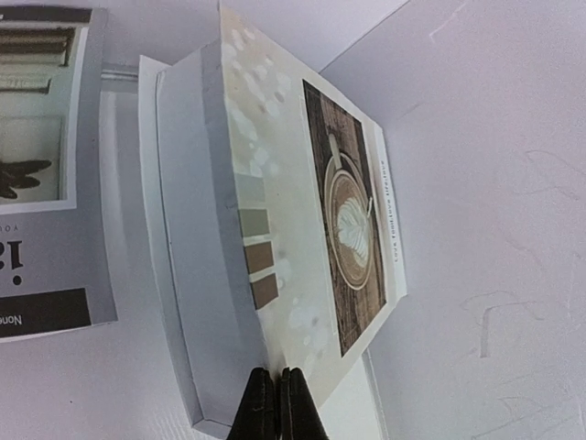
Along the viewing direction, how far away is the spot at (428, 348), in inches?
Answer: 10.0 in.
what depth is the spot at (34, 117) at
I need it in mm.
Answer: Maybe 131 mm.
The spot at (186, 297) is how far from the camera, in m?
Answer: Estimated at 0.100 m.
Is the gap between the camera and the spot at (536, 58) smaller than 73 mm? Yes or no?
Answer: No.
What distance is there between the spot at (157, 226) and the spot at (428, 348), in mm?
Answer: The distance is about 259 mm.
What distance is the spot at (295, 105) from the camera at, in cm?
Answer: Close to 13.4 cm.
